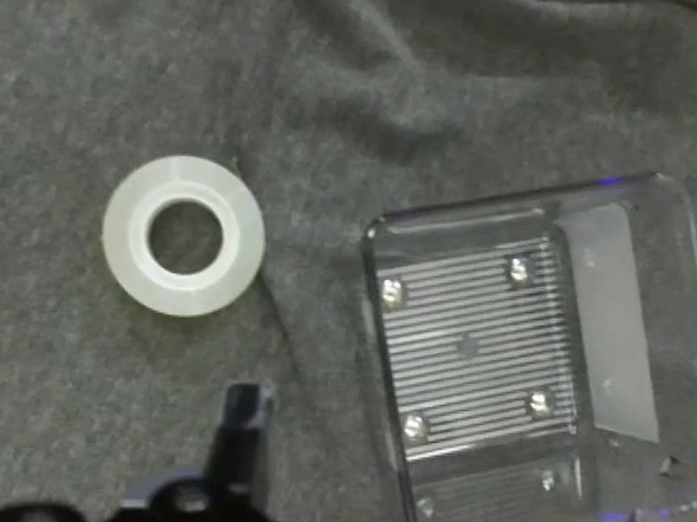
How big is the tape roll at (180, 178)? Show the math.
Real size ≈ 5.3 cm
Edge pixels: (103, 236), (264, 236)
Size in the image = 264 - 103 = 161 px
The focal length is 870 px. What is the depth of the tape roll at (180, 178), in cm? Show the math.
Depth = focal length × real size / size in the image = 870 × 5.3 / 161 = 28.6 cm
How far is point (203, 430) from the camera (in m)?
0.31
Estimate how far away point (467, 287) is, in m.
0.33
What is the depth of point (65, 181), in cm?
30.1
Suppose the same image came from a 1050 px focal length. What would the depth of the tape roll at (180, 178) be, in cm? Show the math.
Depth = focal length × real size / size in the image = 1050 × 5.3 / 161 = 34.6 cm
